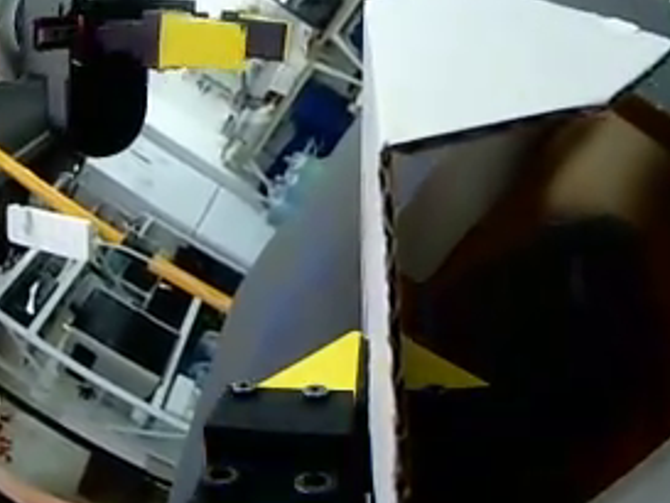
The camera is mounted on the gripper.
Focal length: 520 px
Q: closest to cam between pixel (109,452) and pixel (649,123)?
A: pixel (649,123)
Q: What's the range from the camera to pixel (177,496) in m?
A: 0.54 metres
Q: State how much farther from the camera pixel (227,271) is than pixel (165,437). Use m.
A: 1.15 metres
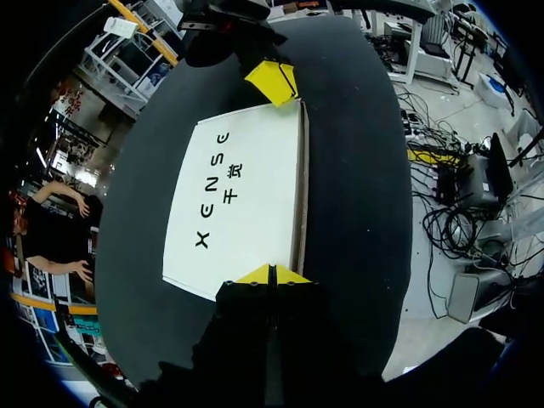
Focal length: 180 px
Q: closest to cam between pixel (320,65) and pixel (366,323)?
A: pixel (366,323)
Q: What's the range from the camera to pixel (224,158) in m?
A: 0.16 metres
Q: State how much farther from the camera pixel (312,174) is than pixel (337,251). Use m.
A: 0.03 metres
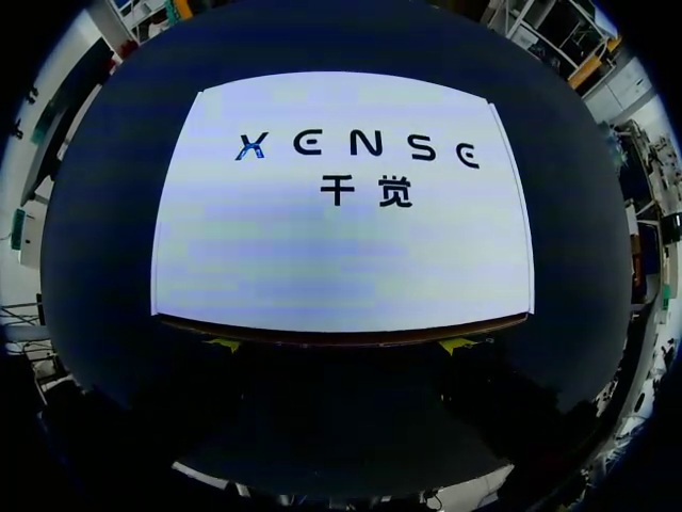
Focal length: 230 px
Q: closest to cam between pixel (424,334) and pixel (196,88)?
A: pixel (424,334)
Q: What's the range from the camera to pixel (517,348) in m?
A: 0.12 metres
